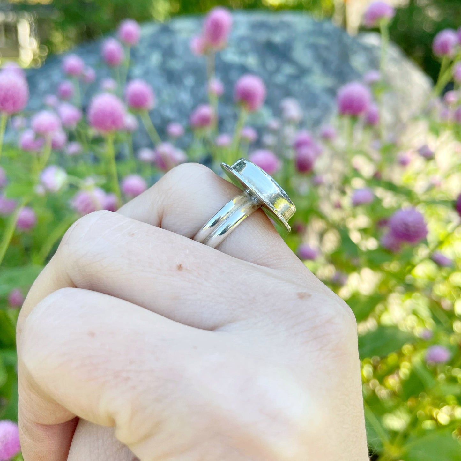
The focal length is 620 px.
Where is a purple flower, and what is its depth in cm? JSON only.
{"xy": [106, 113], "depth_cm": 29.7}
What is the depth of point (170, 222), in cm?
19.4
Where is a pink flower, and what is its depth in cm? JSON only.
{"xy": [217, 27], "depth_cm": 35.1}
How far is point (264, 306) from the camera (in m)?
0.173
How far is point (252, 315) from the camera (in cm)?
17.2
